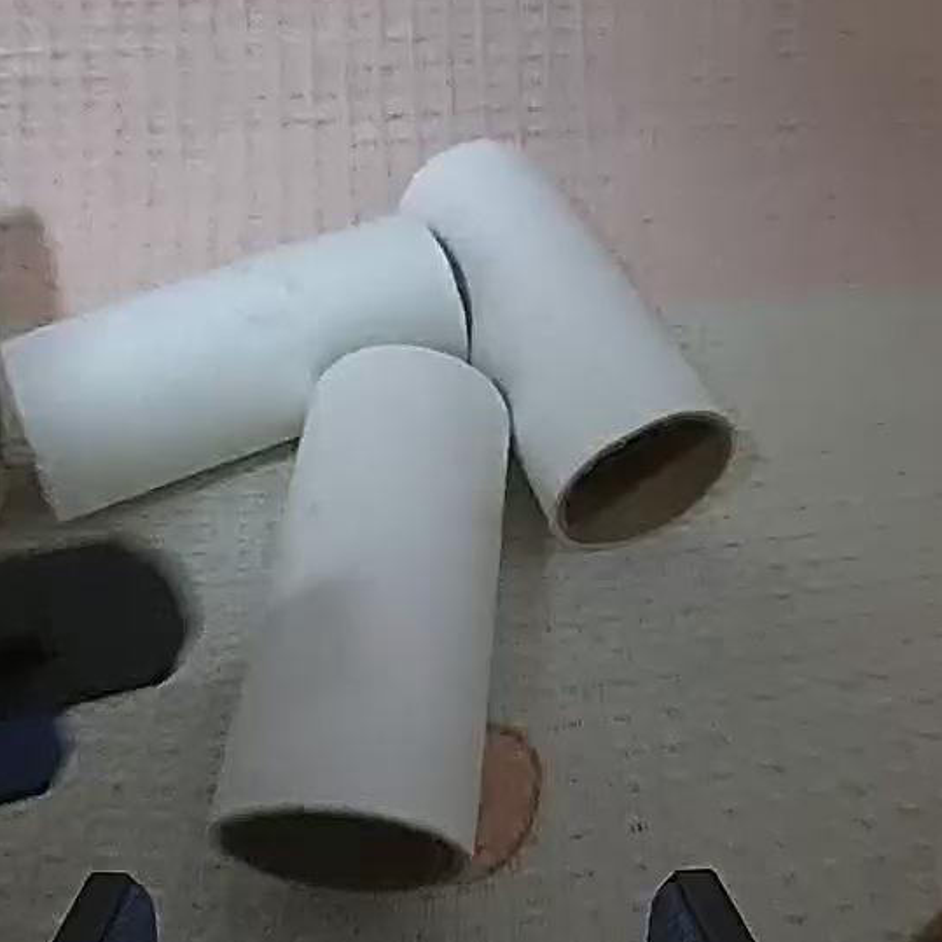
Question: From end to end, how long is the tube at (353, 759) (centimeters)?
Answer: ~10.7 cm

Question: For the tube at (353, 759), is its width over 2 cm? Yes or no?
Answer: yes

